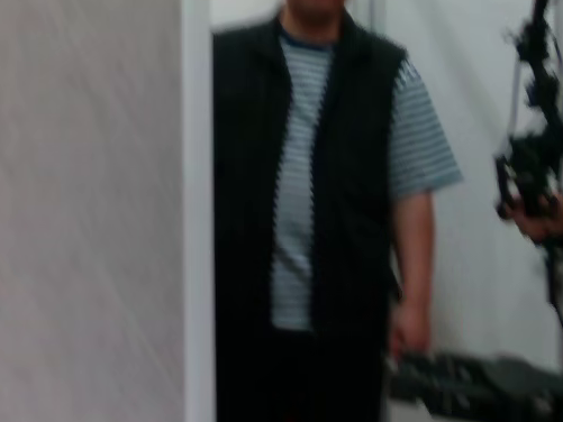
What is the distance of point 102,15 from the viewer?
0.75 m

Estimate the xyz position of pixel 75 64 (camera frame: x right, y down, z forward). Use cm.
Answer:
(-21.3, -15.2, 70.8)

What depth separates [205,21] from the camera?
98.3 centimetres

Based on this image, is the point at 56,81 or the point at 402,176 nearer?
the point at 56,81

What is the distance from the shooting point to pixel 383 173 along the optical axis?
1442mm

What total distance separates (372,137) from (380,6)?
437 millimetres

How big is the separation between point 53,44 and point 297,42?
82.1 centimetres

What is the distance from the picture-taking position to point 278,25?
143.9cm

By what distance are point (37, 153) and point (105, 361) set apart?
242 mm

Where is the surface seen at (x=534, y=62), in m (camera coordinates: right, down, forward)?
(0.475, -0.280, 1.339)

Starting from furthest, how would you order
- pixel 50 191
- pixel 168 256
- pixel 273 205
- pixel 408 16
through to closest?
1. pixel 408 16
2. pixel 273 205
3. pixel 168 256
4. pixel 50 191

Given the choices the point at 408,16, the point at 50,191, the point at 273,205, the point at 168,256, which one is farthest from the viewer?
the point at 408,16

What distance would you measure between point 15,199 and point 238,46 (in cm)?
88.1

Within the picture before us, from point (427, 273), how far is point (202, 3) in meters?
0.74

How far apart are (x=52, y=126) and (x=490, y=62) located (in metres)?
1.32

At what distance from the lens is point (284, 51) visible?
1425 millimetres

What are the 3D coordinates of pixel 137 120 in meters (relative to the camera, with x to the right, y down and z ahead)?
(-0.172, -0.108, 0.817)

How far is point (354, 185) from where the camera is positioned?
1.41 m

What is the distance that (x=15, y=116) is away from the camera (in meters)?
0.62

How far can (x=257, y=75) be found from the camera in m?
1.41

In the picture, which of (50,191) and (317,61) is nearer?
(50,191)

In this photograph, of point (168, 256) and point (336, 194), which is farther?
point (336, 194)

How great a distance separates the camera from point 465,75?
1734 mm
